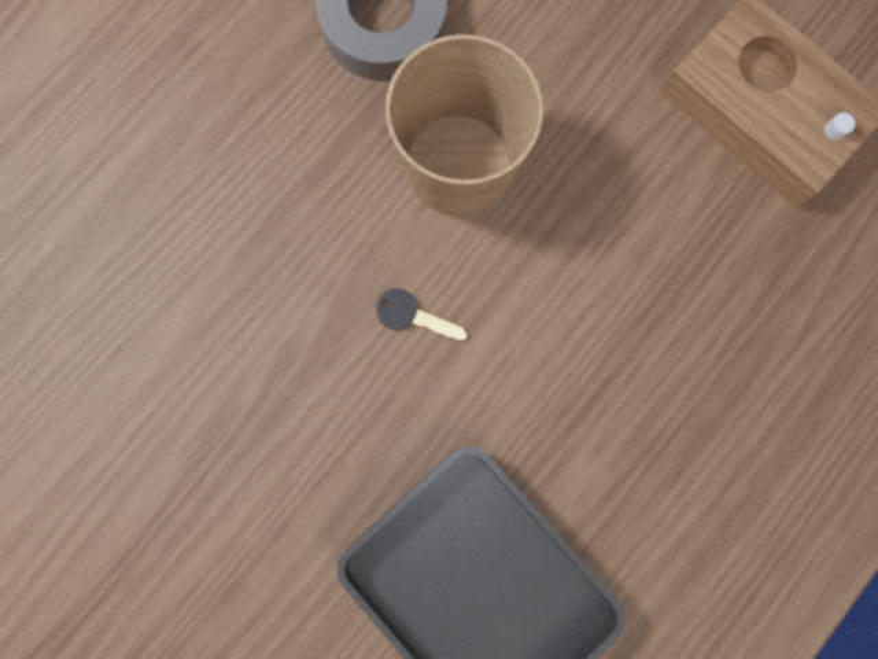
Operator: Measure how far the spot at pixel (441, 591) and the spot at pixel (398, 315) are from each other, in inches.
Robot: 5
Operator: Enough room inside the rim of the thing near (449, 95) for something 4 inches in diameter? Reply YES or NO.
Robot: NO
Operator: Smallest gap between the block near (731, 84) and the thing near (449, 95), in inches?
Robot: 3
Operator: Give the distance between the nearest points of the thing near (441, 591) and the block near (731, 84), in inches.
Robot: 7
